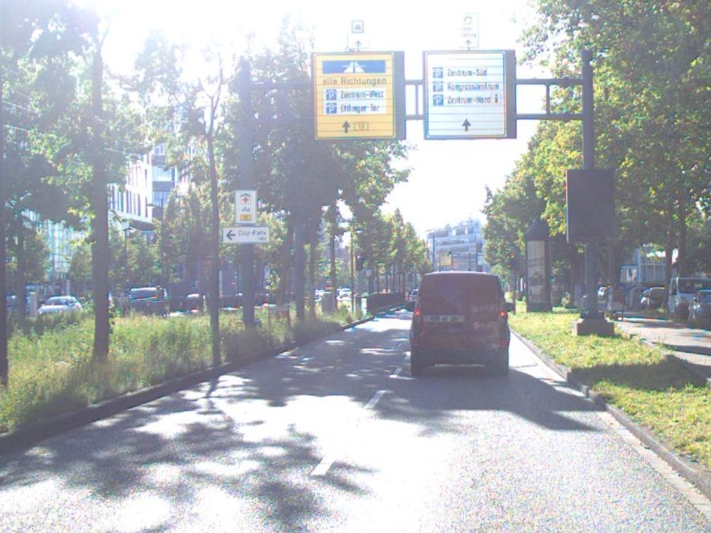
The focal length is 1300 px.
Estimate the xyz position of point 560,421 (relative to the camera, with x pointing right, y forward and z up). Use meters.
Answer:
(2.38, 14.95, -1.72)

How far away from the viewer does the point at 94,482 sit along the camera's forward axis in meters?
10.7

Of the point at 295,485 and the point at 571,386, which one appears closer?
the point at 295,485

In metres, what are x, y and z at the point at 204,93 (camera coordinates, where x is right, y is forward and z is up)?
(-3.62, 32.06, 3.98)

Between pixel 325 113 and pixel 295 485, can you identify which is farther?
pixel 325 113

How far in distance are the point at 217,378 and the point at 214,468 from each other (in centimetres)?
1150

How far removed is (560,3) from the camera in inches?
1555

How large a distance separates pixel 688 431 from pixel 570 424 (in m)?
2.38

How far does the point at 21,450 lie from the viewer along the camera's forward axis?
41.6ft

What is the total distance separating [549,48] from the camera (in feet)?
149

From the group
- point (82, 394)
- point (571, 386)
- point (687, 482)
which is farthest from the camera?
point (571, 386)

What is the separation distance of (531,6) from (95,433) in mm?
35237

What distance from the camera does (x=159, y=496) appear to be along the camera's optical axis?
991 centimetres

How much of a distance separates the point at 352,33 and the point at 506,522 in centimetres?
2827

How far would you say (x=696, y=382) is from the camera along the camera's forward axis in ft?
58.7

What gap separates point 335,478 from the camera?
35.0 feet

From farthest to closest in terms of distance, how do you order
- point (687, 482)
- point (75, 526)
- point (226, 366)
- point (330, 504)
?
point (226, 366) → point (687, 482) → point (330, 504) → point (75, 526)

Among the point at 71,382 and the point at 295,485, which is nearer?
the point at 295,485

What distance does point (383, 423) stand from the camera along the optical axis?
15.2 m

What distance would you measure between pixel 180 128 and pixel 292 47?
879 centimetres

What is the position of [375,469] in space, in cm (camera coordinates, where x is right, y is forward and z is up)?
(18, 1107, -164)

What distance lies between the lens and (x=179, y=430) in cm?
1447

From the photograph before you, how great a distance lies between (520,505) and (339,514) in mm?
1312
